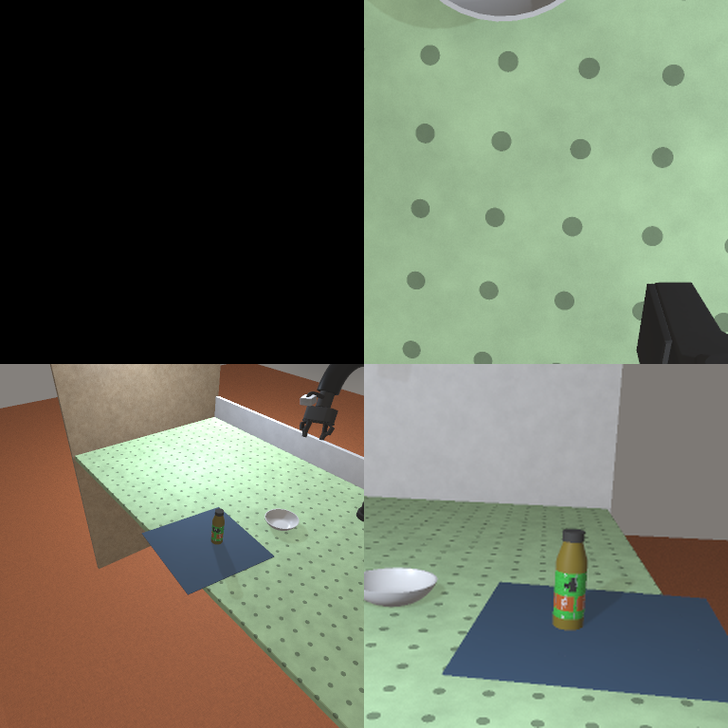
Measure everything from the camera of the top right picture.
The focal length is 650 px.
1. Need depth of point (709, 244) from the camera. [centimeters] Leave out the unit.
42.6
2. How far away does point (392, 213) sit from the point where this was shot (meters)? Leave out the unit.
0.439
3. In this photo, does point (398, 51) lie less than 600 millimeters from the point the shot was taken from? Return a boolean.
True
